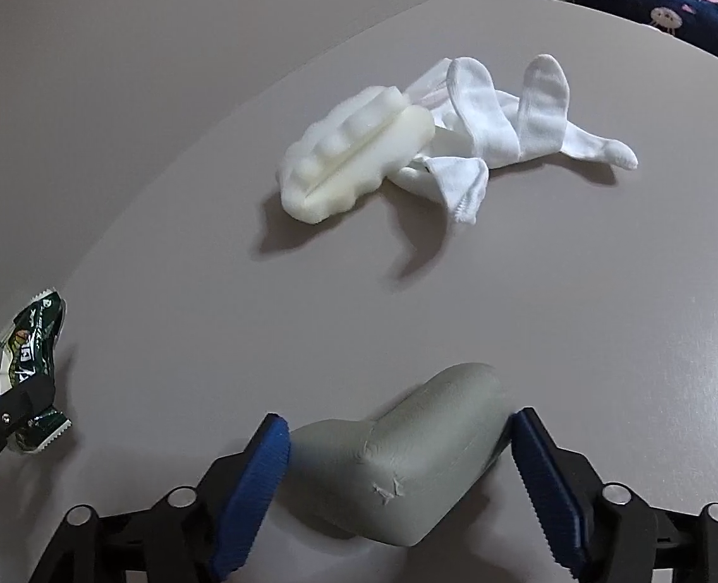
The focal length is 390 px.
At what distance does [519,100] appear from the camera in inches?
6.46

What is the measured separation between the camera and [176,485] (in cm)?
15.3

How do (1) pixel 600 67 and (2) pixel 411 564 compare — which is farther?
(1) pixel 600 67

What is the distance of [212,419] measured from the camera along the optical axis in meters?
0.164

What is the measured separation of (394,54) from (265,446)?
0.316 m

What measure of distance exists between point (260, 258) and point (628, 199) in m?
0.190

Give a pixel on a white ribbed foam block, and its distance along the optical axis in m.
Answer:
(349, 161), 0.171 m

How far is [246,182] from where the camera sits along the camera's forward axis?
0.250 meters

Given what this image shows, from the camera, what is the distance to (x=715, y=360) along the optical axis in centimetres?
10.0

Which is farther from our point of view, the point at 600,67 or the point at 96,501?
the point at 600,67

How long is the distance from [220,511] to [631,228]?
7.24 inches

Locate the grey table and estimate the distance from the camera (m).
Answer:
[683,287], 0.119 m

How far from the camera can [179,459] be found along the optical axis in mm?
160

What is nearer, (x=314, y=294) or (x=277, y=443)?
(x=277, y=443)

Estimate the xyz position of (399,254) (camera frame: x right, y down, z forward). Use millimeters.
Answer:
(18, -17, 174)

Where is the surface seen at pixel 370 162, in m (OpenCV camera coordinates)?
(0.005, -0.060, 0.174)

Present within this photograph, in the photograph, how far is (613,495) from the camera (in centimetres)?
6.2

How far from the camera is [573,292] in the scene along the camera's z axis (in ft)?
0.449

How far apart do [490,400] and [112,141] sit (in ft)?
1.117
